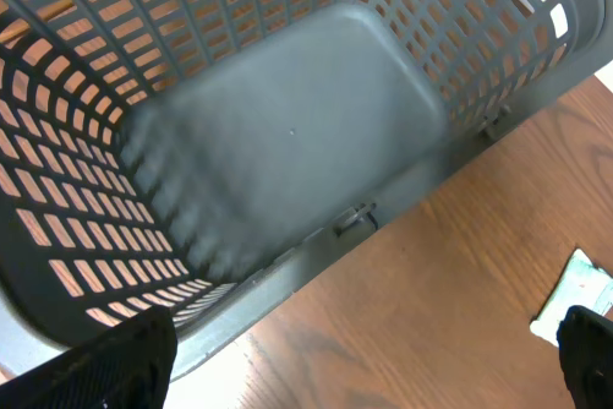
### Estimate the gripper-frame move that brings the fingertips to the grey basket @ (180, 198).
Move 8.4 inches to the left, 5.5 inches down and 13.3 inches forward.

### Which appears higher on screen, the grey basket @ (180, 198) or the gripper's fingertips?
The grey basket @ (180, 198) is higher in the frame.

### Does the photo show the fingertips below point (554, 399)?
No.

